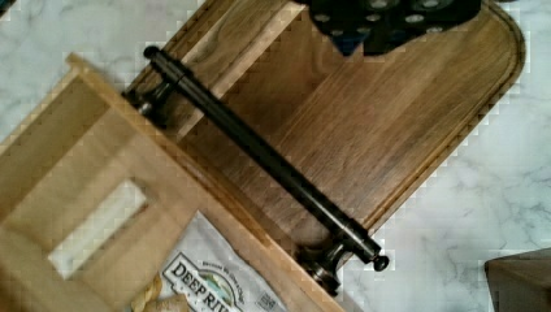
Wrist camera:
how far away is the point at (78, 79) from the camera in this shot
Measure in cm.
Answer: 37.7 centimeters
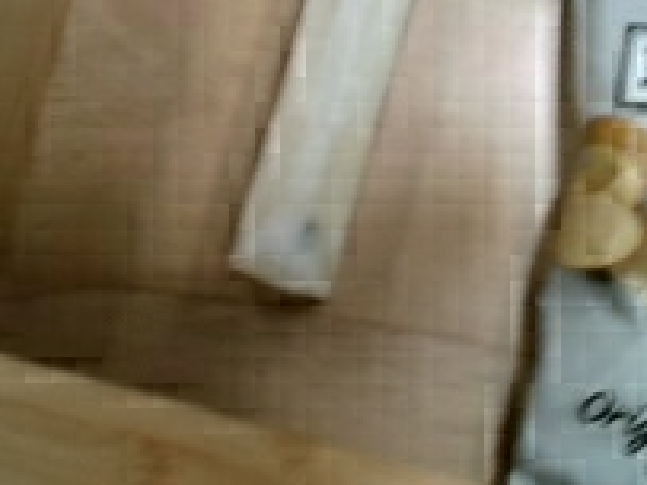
how far away is the point at (326, 276) from the camera in this shot
Measure in cm.
Answer: 28.6 centimeters
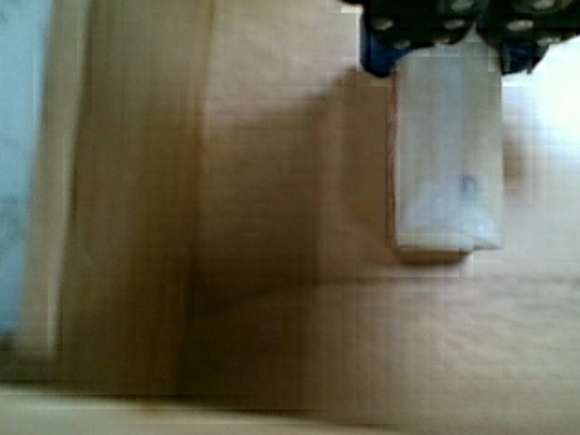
how far away is the point at (96, 314) from the camera in this shot
Measure in cm.
Answer: 13.3 centimeters
